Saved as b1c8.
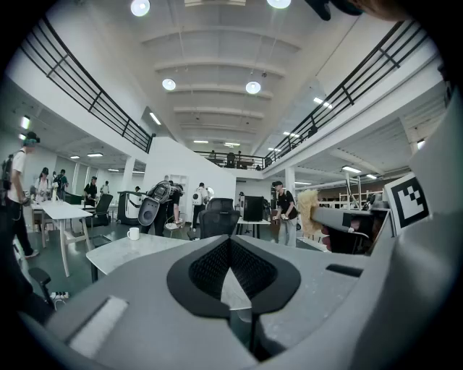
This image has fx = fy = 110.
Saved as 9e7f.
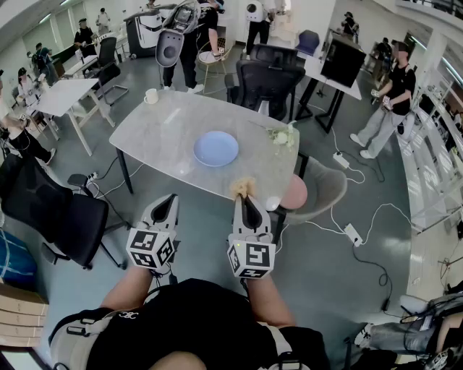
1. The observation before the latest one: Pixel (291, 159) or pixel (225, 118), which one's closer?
pixel (291, 159)
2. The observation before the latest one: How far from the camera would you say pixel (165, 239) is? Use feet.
2.8
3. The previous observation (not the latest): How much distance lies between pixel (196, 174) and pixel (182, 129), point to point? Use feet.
13.8
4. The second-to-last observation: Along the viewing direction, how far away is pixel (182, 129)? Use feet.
20.6
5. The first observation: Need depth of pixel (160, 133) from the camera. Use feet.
16.4
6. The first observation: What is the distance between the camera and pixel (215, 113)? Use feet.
17.5
